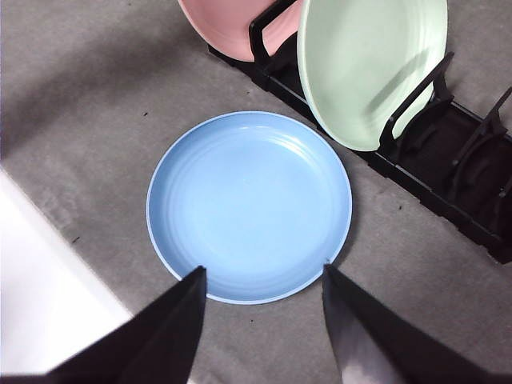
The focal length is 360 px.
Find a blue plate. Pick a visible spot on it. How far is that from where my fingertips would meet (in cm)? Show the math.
Where the fingertips would meet: pixel (265, 277), depth: about 12.3 cm
Blue plate: pixel (249, 208), depth: about 37.0 cm
Ahead = object depth - fingertip depth = 37.0 - 12.3 = 24.7 cm
Right of the fingertips: about -1.5 cm
Down from the fingertips: about -1.2 cm
Straight-line distance = sqrt(ahead^2 + right^2 + down^2) = sqrt(24.7^2 + (-1.5)^2 + (-1.2)^2) = 24.8 cm
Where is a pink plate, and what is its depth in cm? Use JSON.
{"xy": [228, 24], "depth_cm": 40.4}
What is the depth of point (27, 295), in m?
0.347
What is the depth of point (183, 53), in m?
0.457
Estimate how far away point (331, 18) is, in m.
0.317
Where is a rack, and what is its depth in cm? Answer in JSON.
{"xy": [472, 184], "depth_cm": 36.1}
